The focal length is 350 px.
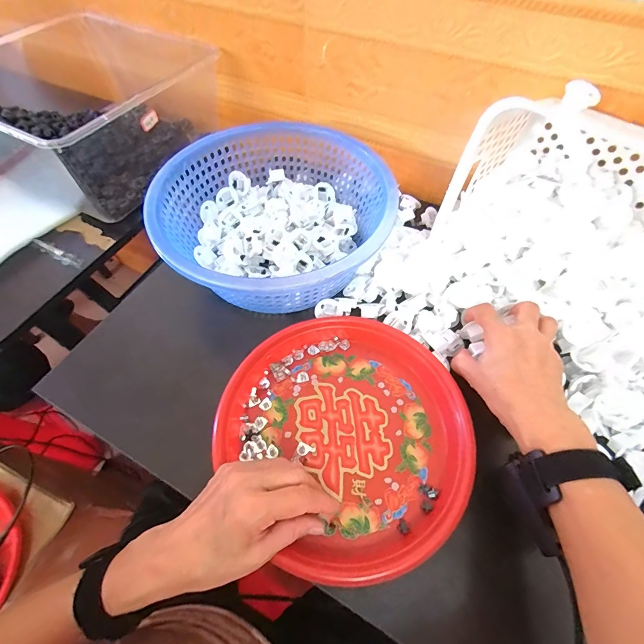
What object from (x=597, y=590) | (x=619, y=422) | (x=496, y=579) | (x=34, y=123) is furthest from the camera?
(x=34, y=123)

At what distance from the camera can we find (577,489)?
0.757ft

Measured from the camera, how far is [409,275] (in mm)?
430

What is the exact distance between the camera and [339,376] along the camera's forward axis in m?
0.39

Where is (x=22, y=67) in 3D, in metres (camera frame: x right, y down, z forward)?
(-0.584, -0.498, 0.680)

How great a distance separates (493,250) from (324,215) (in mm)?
219

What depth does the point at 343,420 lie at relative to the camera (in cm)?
36.0

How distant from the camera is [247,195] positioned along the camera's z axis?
0.49 meters

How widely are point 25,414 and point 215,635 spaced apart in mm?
876

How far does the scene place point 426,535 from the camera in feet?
0.95

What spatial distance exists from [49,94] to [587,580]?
3.379 feet

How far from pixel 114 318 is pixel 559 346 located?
520 mm

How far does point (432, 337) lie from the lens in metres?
0.39

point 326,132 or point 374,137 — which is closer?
point 326,132

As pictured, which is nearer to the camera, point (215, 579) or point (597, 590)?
point (597, 590)

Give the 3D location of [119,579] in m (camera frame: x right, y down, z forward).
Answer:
(-0.146, 0.186, 0.251)

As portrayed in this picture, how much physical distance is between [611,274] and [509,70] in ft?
0.82

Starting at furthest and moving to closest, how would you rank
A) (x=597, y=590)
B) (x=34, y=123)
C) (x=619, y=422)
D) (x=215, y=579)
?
(x=34, y=123) > (x=619, y=422) > (x=215, y=579) > (x=597, y=590)

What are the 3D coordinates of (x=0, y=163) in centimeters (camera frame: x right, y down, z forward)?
(-49.8, -24.5, 53.9)

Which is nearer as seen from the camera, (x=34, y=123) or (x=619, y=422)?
(x=619, y=422)

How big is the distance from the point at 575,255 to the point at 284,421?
1.195 feet

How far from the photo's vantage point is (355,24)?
1.353 ft

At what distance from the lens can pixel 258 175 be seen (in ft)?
1.67
